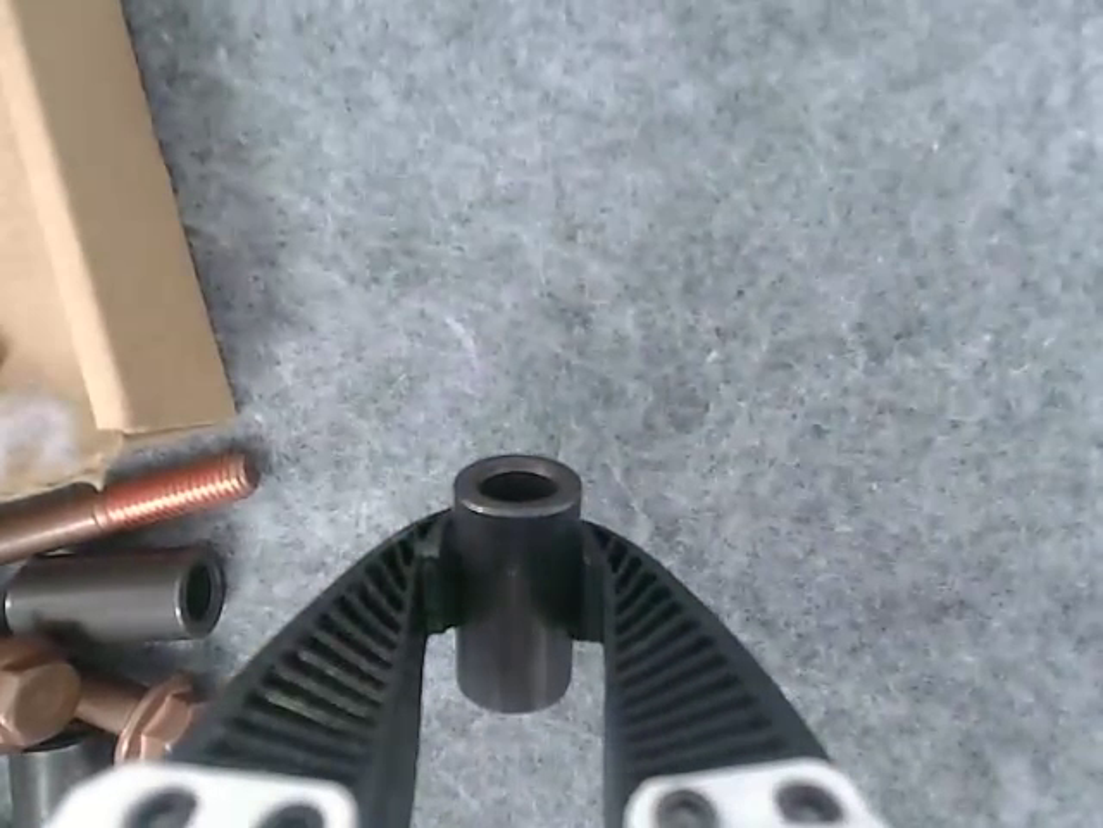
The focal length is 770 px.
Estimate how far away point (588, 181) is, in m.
0.158
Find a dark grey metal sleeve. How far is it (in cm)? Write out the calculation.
Location: (147, 594)
Opposite edges: (112, 550), (115, 640)
Span in pixels = √((115 − 112)² + (640 − 550)²) = 90 px
Actual span ≈ 1.7 cm
Depth = focal length × actual span ÷ span in pixels = 770 × 1.7 ÷ 90 = 14.5 cm
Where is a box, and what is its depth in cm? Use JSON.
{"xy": [109, 352], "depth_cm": 12.2}
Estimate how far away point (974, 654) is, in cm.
15.4
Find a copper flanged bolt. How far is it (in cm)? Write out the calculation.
Location: (40, 685)
Opposite edges: (40, 639), (40, 740)
Span in pixels = 740 − 639 = 101 px
Actual span ≈ 1.9 cm
Depth = focal length × actual span ÷ span in pixels = 770 × 1.9 ÷ 101 = 14.5 cm
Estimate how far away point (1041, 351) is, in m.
0.152
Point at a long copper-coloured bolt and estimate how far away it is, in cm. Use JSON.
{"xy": [216, 482], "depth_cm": 15.6}
